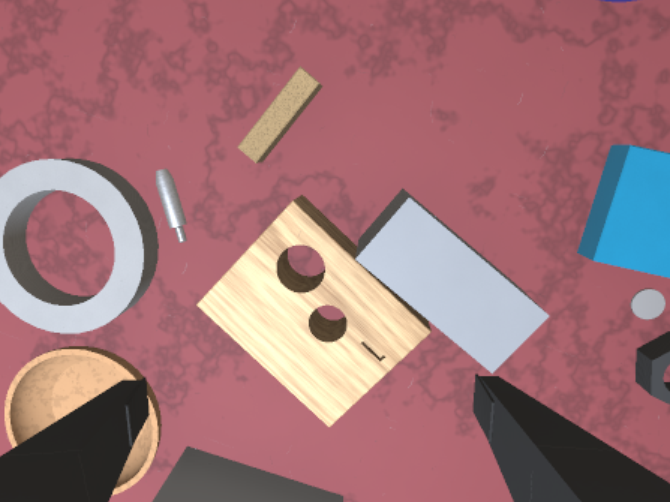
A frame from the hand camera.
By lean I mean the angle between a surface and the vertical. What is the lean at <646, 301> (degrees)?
90
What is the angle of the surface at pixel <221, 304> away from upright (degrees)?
90
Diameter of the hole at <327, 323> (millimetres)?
23
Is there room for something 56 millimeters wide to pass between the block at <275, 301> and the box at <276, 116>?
no
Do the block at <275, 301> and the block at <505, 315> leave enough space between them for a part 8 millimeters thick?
no
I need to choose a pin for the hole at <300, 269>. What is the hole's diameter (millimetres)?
29
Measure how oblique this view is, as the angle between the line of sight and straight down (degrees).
11
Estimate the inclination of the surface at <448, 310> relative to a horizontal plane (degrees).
0
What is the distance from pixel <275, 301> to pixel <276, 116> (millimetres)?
110
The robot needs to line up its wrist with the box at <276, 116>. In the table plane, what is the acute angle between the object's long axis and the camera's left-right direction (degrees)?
50
